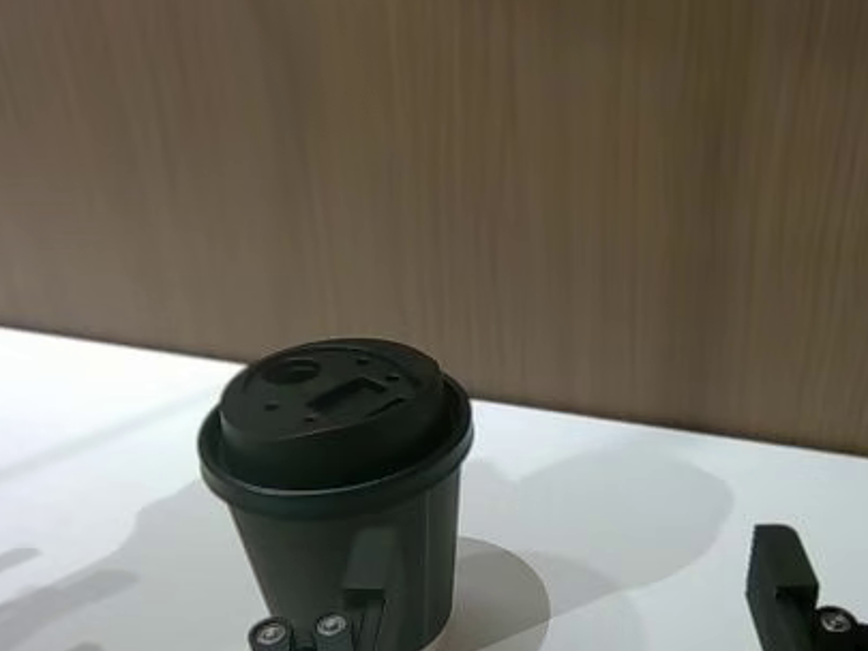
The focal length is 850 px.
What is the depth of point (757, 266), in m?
0.401
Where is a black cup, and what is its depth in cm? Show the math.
Pixel: (335, 446)
Edges: (207, 480), (458, 511)
Apparent span = √((458 − 207)² + (511 − 480)²) = 253 px
Actual span ≈ 7.9 cm
Depth = focal length × actual span ÷ apparent span = 850 × 7.9 ÷ 253 = 26.5 cm
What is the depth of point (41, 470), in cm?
42.7
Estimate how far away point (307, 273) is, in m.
0.486
